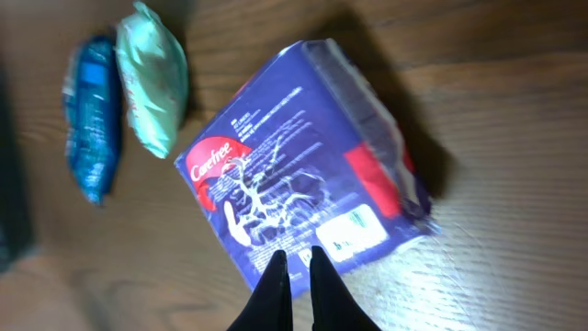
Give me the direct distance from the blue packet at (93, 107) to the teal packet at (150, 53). 11.2 centimeters.
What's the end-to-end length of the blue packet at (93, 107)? 17.4 centimeters.
